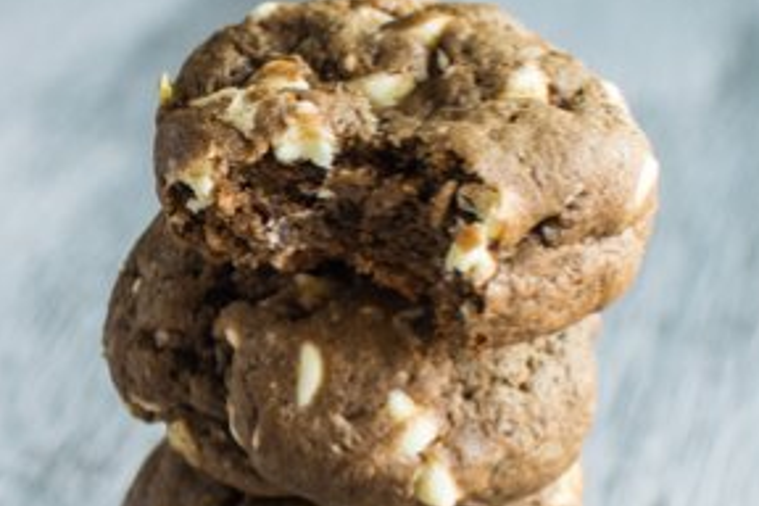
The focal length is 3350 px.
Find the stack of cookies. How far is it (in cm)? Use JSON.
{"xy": [375, 412], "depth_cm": 42.1}
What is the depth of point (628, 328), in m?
0.576
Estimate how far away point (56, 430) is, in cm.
55.5
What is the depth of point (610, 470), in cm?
53.6
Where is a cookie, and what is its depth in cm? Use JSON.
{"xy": [409, 162], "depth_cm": 41.8}
